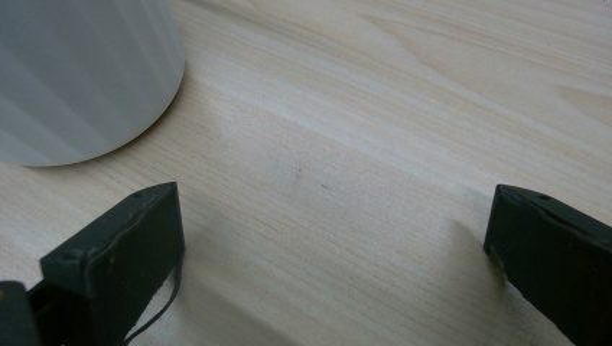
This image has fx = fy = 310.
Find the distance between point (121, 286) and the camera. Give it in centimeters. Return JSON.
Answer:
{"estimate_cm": 6.0}
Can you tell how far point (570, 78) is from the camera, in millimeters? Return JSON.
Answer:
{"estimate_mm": 130}
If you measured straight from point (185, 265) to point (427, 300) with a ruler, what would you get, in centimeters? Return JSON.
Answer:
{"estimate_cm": 7.4}
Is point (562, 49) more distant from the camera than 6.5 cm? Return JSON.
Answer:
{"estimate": true}
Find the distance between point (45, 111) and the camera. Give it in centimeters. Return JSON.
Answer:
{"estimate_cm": 8.6}
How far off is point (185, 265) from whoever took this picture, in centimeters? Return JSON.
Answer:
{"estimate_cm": 9.7}
